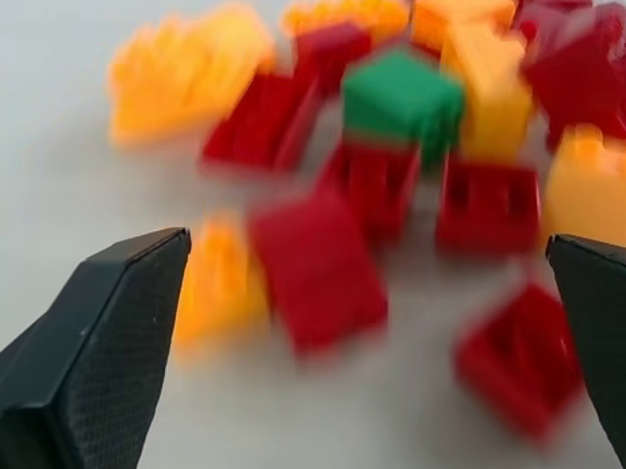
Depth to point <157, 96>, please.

8.5 inches

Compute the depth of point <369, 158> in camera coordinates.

7.2 inches

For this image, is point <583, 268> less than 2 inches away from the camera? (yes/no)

No

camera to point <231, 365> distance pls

5.8 inches

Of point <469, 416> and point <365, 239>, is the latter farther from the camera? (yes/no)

Yes

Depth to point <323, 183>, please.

7.1 inches

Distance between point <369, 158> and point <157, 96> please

3.7 inches

